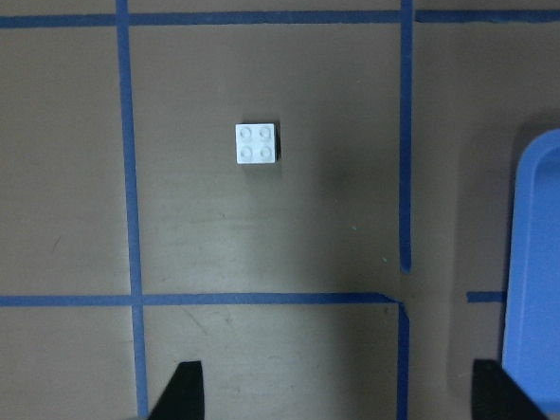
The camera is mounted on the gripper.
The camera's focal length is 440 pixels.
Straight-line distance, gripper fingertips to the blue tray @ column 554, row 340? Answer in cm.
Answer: 32.8 cm.
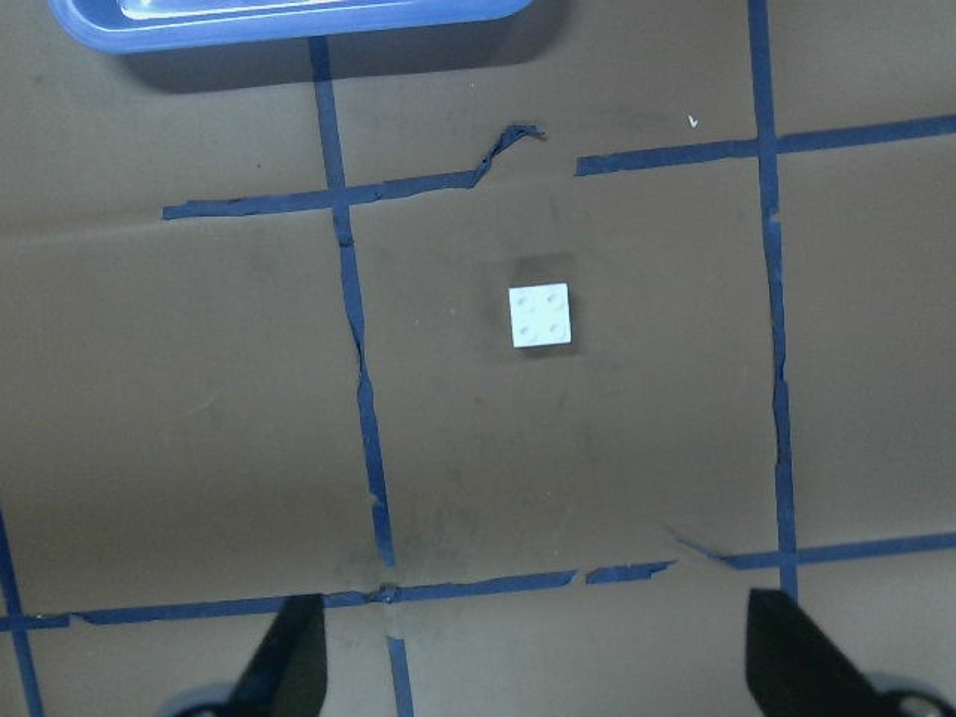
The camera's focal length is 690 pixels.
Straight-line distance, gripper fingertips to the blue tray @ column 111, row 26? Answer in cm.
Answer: 36.5 cm.
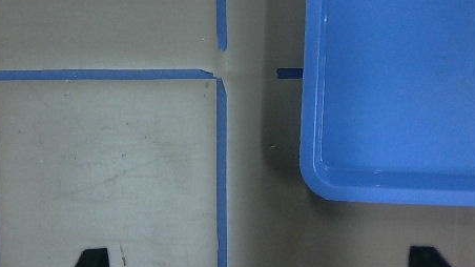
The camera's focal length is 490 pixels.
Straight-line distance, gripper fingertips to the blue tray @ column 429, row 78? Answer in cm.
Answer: 38.2 cm.
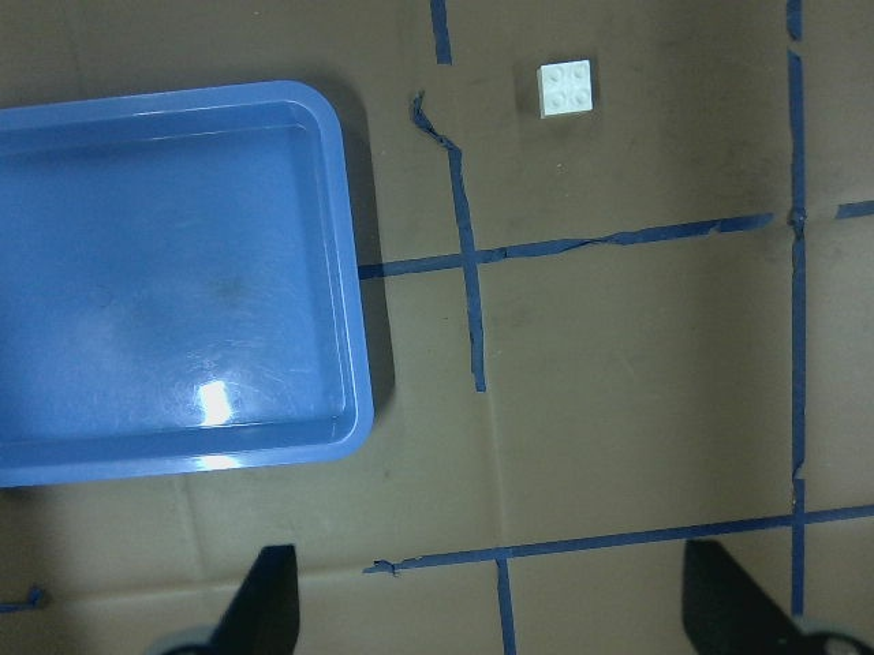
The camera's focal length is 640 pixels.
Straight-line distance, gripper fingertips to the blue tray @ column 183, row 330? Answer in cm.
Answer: 38.0 cm.
